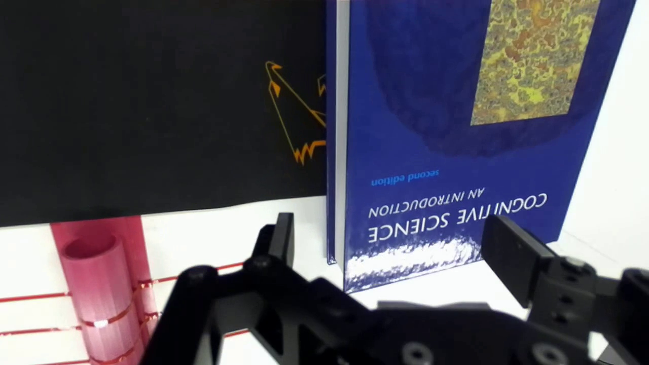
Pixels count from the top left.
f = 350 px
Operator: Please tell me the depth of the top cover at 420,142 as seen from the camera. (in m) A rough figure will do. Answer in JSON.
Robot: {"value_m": 0.19}
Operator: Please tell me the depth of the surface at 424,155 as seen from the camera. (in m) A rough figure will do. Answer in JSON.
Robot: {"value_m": 0.20}
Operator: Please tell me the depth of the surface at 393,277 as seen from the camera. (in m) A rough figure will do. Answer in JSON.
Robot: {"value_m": 0.23}
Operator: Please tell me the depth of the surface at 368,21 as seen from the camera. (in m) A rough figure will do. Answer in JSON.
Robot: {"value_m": 0.16}
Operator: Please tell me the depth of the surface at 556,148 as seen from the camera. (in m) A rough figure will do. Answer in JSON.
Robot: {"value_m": 0.23}
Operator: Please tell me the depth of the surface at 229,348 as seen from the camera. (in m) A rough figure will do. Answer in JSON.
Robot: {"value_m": 0.27}
